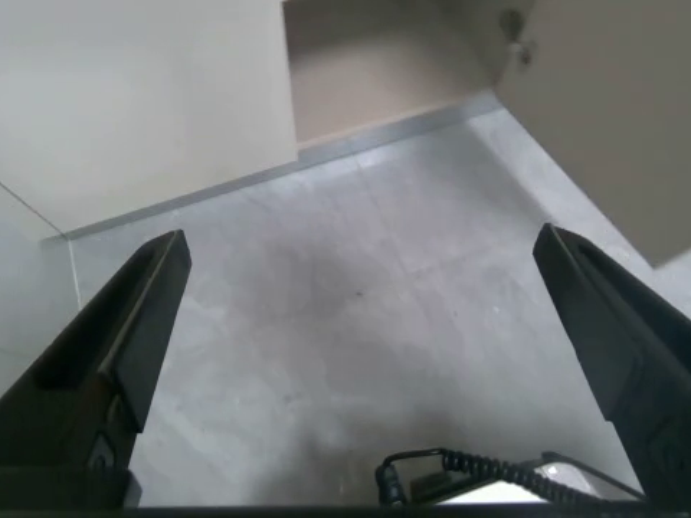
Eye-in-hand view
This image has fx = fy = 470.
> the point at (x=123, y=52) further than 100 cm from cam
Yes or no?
no
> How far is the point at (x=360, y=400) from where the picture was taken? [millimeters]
763 mm
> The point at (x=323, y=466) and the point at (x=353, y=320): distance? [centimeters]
24.3 cm
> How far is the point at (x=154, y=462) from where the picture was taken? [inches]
28.0 in
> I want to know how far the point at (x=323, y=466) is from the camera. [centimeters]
72.4 cm
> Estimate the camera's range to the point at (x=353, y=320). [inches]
32.0 in
